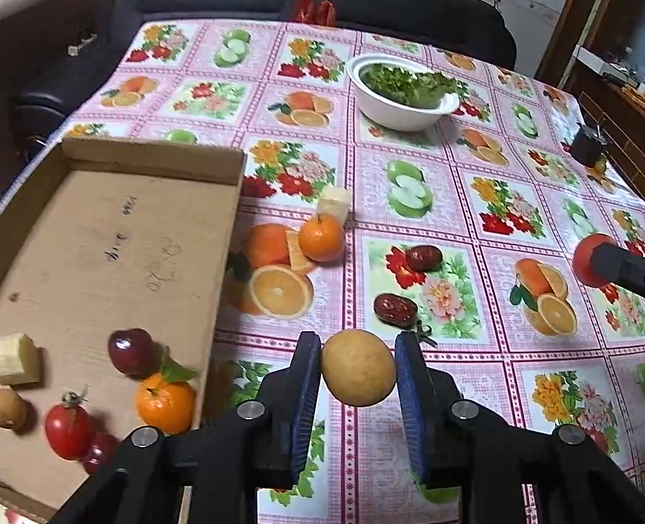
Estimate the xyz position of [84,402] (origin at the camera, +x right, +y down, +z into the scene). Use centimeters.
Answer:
(-15.1, 8.8, 17.6)

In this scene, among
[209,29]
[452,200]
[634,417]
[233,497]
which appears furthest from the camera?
[209,29]

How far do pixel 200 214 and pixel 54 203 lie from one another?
6.16 inches

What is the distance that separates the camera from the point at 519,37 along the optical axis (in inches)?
53.76

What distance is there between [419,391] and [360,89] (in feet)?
1.268

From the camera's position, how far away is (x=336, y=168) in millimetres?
357

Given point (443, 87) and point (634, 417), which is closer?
point (634, 417)

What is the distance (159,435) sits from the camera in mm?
73

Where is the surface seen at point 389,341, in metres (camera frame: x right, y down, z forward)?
(0.047, 0.057, 0.246)

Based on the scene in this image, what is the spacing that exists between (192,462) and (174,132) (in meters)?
0.370

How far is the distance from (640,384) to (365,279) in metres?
0.298

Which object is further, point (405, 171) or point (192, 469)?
point (405, 171)

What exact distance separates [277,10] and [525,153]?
1226mm

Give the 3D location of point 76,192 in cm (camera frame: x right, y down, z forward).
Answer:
(-23.9, -6.3, 28.0)

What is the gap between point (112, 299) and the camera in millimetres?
224

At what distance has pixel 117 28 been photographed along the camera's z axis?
111.4 centimetres

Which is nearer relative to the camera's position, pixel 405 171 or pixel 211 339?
pixel 211 339

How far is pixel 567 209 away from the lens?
1.260 ft

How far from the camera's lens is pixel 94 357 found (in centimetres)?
19.5

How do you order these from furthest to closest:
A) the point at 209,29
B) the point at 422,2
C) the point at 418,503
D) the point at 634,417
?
1. the point at 422,2
2. the point at 209,29
3. the point at 634,417
4. the point at 418,503

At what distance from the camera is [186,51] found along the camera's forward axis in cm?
44.6

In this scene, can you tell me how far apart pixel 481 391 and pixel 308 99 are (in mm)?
399

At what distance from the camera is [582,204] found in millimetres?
399
